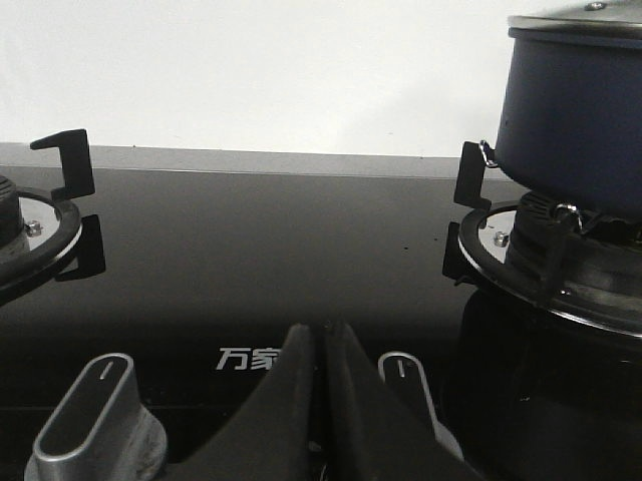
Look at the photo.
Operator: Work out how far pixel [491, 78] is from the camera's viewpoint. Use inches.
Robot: 21.3 in
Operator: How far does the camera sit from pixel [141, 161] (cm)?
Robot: 51.2 cm
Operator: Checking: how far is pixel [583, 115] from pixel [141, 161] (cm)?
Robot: 41.1 cm
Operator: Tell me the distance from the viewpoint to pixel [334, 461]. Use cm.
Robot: 9.1 cm
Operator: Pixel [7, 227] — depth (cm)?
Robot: 31.2 cm
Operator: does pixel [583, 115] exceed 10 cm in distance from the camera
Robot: yes
